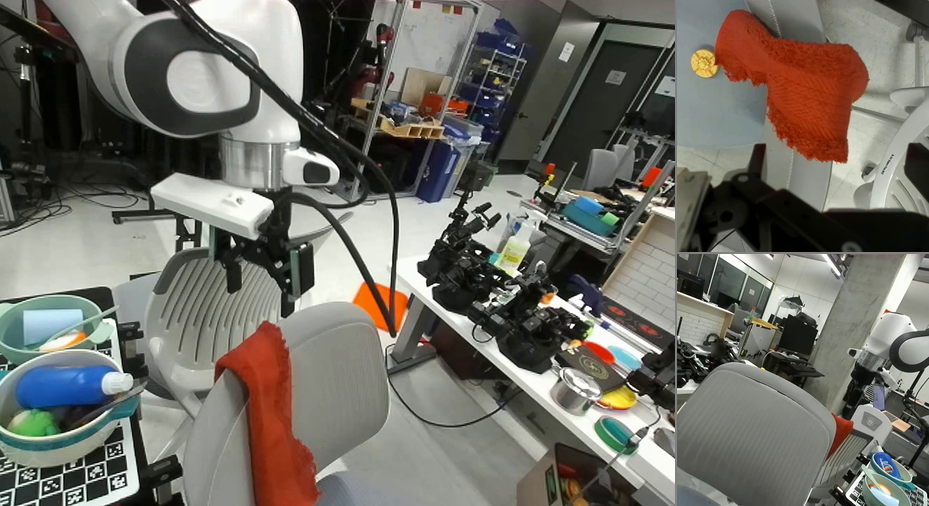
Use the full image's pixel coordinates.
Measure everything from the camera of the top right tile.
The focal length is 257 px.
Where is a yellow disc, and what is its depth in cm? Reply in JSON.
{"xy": [704, 63], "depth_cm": 67.0}
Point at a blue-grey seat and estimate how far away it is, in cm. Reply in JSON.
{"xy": [683, 101], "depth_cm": 73.5}
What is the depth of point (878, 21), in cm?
99.8
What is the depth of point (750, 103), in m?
0.724
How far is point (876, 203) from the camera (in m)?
0.606
